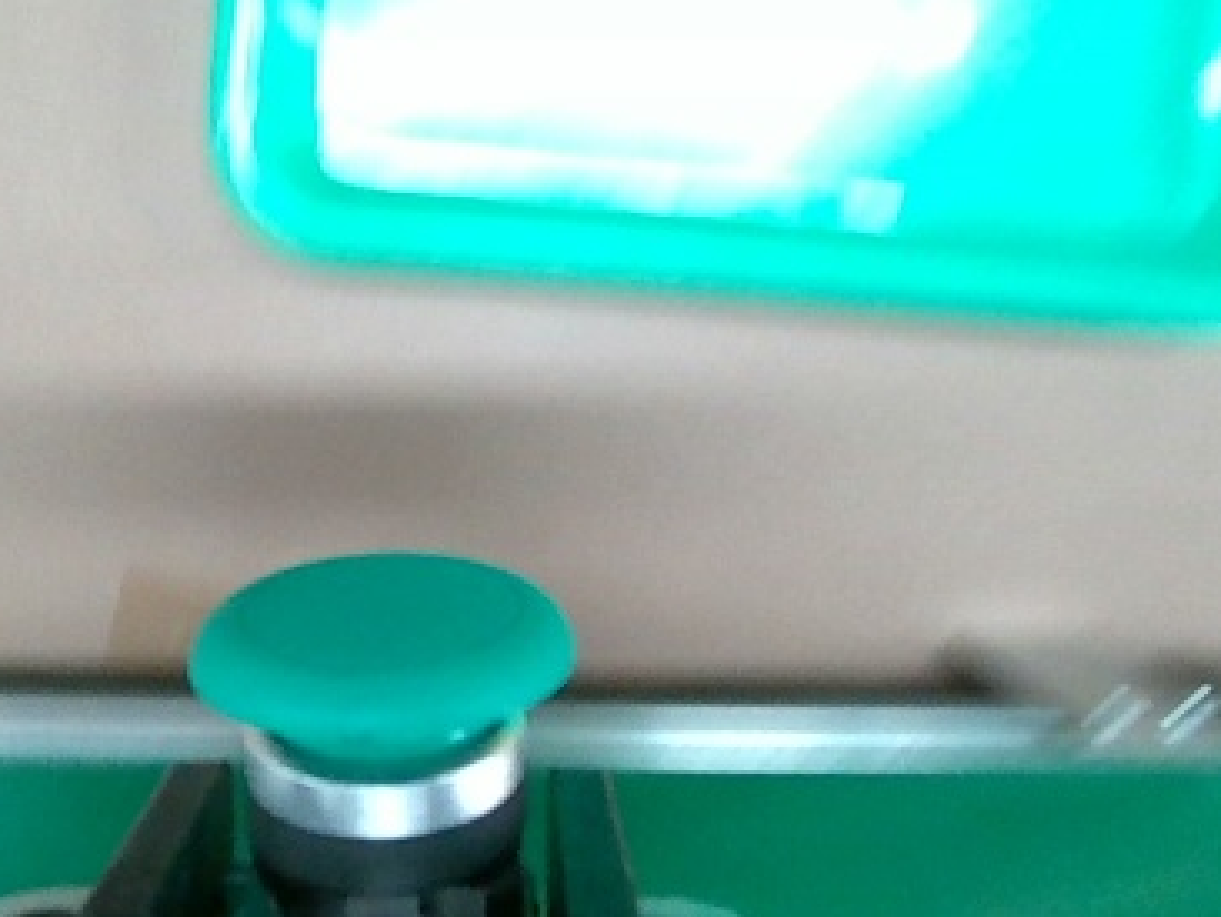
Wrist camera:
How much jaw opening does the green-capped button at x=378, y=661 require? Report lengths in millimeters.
40 mm
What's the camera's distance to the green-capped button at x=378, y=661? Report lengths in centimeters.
13.4 cm
